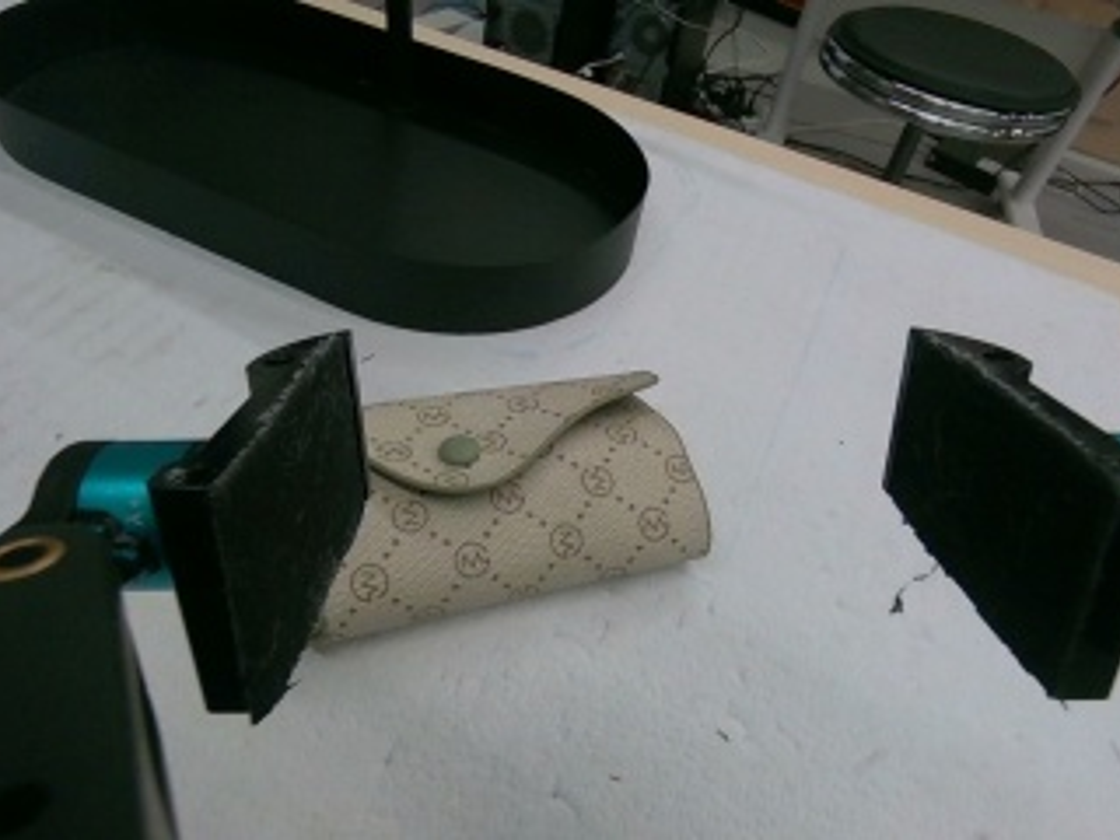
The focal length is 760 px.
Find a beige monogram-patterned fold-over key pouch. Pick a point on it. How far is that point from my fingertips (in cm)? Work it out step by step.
Where the fingertips would meet: at (626, 463), depth: about 11.2 cm
Beige monogram-patterned fold-over key pouch: at (537, 498), depth: about 19.1 cm
Forward = object depth - fingertip depth = 19.1 - 11.2 = 7.9 cm
Right of the fingertips: about -1.6 cm
Down from the fingertips: about 1.3 cm
Straight-line distance = sqrt(forward^2 + right^2 + down^2) = sqrt(7.9^2 + (-1.6)^2 + 1.3^2) = 8.2 cm
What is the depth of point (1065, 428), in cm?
7.9
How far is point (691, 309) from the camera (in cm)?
29.6
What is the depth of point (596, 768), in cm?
17.3
